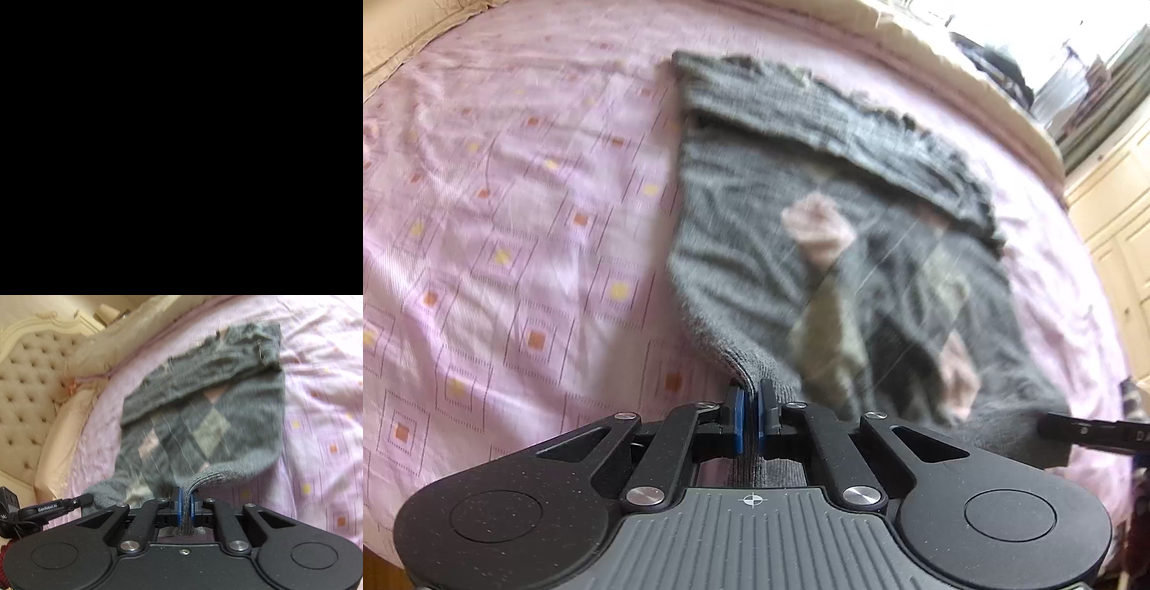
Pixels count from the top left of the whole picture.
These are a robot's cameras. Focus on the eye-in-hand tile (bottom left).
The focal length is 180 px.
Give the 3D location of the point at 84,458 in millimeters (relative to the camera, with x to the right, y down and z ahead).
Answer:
(-368, 57, 630)

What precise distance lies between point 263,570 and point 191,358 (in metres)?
0.481

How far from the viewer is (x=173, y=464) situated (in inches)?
12.23

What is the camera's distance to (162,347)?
65.3cm

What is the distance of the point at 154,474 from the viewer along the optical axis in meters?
0.324

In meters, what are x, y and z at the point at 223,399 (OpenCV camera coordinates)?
(0.071, -0.075, 0.310)

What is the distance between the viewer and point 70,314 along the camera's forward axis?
47.48 inches

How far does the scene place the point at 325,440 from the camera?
175 millimetres

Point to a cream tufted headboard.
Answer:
[17,385]

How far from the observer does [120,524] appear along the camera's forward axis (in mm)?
76

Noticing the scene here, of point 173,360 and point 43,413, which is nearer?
point 173,360

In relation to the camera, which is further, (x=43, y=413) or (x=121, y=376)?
(x=43, y=413)

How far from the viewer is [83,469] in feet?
1.938

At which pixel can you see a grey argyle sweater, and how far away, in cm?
(208, 420), 30.9 cm

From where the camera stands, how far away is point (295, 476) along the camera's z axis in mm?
186

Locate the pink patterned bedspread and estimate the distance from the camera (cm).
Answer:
(332, 435), 17.2 cm

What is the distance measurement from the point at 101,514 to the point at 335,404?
0.279m

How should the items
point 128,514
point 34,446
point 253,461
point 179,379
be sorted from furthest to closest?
point 34,446, point 179,379, point 253,461, point 128,514

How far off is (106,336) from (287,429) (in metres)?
1.245

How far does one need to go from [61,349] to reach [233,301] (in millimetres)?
1310
